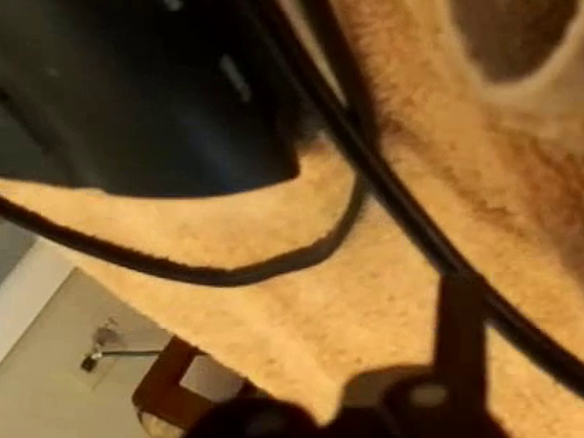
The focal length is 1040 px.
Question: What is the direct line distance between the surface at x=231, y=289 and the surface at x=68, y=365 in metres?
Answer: A straight line from the surface at x=231, y=289 to the surface at x=68, y=365 would be 2.14 m long.

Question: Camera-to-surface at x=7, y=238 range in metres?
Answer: The surface at x=7, y=238 has a depth from the camera of 2.83 m.

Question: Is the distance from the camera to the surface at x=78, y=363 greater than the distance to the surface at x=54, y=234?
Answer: yes

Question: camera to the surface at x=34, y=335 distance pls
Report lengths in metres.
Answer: The distance between the lens and the surface at x=34, y=335 is 2.39 m.

